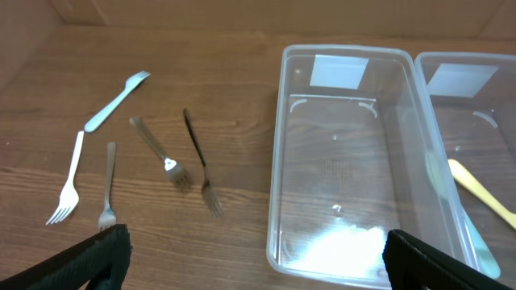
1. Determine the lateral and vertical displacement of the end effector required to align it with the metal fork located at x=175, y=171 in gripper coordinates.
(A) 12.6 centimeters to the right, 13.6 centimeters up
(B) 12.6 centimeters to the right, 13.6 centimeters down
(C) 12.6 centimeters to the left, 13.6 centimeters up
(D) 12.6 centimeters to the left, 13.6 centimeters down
D
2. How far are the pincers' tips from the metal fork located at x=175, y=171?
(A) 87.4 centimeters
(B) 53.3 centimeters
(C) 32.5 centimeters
C
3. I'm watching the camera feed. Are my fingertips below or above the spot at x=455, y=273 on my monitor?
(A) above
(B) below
A
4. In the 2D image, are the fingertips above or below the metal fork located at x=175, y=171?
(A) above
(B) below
B
